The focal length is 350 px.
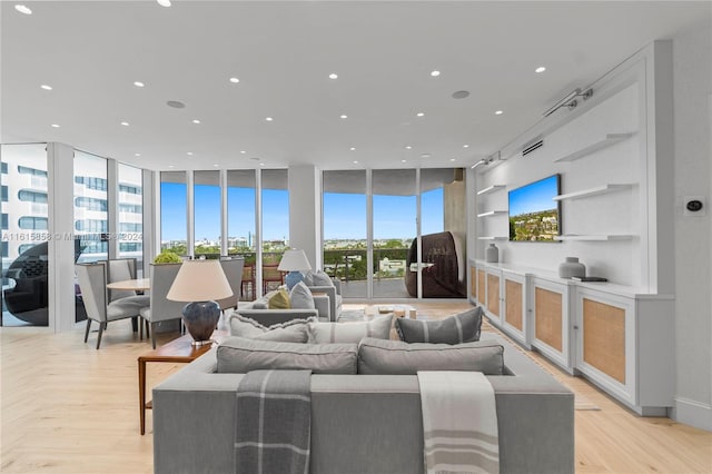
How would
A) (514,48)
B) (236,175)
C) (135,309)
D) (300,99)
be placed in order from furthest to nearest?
(236,175) > (135,309) > (300,99) > (514,48)

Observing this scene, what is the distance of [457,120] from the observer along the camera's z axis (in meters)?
4.46

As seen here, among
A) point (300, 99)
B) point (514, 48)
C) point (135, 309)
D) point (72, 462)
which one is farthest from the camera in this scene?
point (135, 309)

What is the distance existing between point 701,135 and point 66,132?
22.2 ft

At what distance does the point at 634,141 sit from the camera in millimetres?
3090

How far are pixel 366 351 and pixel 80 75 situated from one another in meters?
3.50

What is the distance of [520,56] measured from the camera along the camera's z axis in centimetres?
290

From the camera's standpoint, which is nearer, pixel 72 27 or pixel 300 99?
pixel 72 27

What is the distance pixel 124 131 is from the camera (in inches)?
189

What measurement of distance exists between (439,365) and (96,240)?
6.58m

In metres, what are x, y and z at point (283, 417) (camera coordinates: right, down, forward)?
(-0.30, 0.75, 1.46)

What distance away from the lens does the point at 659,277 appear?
8.60ft

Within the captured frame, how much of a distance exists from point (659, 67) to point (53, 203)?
7.19 meters

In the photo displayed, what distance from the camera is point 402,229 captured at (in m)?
7.58

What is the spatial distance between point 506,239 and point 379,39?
167 inches

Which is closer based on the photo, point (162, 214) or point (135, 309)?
point (135, 309)

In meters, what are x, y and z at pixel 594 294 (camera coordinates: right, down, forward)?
(2.08, 0.50, 3.08)

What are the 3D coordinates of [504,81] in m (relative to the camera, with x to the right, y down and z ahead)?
(1.42, -1.48, 3.37)

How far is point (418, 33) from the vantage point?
2564 millimetres

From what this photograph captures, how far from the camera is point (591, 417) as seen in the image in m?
2.66

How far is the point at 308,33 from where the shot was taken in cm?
256

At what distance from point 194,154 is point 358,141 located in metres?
2.92

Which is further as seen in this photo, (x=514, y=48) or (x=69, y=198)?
(x=69, y=198)
